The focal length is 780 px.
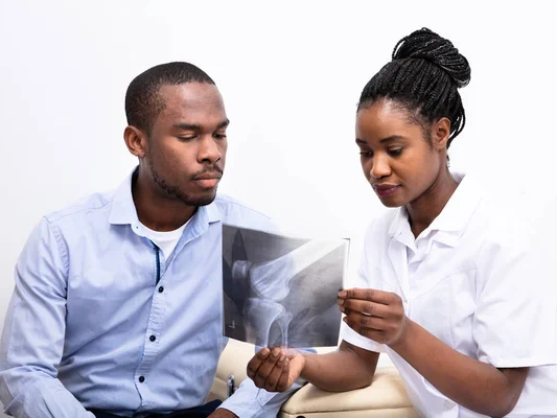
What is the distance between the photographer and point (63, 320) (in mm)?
1672

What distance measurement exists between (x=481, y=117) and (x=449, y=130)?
1.14 meters

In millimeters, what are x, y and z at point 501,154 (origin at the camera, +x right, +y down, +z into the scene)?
(756, -186, 2639)

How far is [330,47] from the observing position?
2521mm

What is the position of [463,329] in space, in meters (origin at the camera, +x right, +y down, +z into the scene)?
(0.36, 0.23, 1.51)

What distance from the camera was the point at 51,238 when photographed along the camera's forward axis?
1.68m

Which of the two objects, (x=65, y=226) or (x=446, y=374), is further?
(x=65, y=226)

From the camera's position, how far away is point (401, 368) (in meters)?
1.63

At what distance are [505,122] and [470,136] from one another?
5.0 inches

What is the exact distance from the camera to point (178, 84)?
171 centimetres

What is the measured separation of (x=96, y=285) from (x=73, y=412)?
27 cm

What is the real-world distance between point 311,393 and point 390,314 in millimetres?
455

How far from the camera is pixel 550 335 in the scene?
1.45m

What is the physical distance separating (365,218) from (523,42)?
0.80 metres

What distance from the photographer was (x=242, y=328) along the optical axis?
1.54m

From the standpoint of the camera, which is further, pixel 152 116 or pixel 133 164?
pixel 133 164

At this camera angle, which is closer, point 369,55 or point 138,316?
point 138,316

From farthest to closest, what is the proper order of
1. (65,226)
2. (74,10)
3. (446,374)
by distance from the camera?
(74,10)
(65,226)
(446,374)

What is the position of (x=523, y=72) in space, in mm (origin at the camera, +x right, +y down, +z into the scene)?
(828, -462, 2628)

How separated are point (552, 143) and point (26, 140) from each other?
171 cm

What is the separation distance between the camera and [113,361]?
171 centimetres

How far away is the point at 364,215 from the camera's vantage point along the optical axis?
2.59 m

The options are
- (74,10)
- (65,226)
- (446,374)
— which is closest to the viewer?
(446,374)
